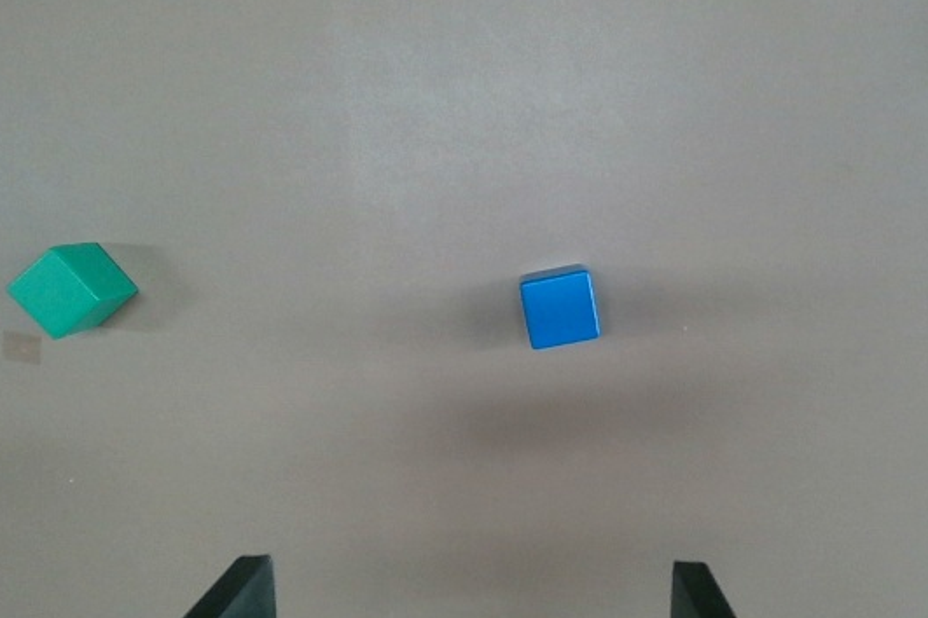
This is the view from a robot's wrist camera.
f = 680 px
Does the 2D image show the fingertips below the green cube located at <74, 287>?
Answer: Yes.
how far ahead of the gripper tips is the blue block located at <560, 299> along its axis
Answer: Estimated 31.8 centimeters.
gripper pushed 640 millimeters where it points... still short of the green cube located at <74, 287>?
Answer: no
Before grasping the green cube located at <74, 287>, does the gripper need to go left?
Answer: yes
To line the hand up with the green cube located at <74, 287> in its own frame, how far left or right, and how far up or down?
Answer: Move the gripper 30.4 centimeters left and 5.3 centimeters up.
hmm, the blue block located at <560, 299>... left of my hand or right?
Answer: Right, judging by the image.
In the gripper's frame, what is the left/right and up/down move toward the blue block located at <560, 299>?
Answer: In the gripper's frame, pointing the fingers straight at the blue block located at <560, 299> calls for a shift of 3.9 centimeters right and 4.4 centimeters up.
